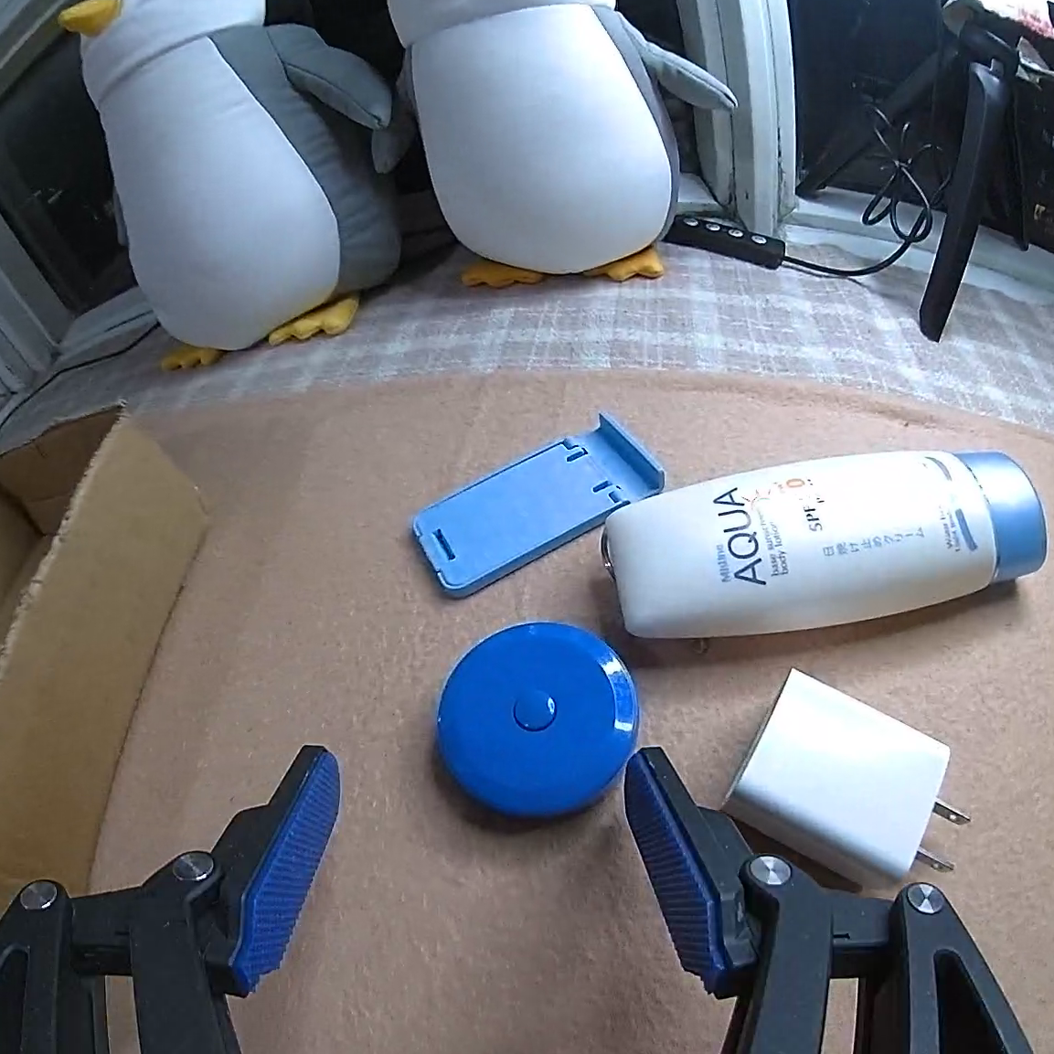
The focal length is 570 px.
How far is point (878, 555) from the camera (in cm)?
11.7
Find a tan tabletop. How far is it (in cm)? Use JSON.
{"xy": [477, 981], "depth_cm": 11.5}
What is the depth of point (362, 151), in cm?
22.1
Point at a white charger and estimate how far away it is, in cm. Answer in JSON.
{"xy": [838, 789], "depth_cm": 9.7}
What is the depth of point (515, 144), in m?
0.181
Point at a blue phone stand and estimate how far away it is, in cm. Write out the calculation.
Location: (532, 505)
Endpoints: (427, 562), (642, 446)
Apparent size = √((642 − 427)² + (562 − 446)²) = 244 px
True size ≈ 7.9 cm
Depth = focal length × true size / apparent size = 570 × 7.9 / 244 = 18.5 cm
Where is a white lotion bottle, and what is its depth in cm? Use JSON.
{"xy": [825, 542], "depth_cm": 12.1}
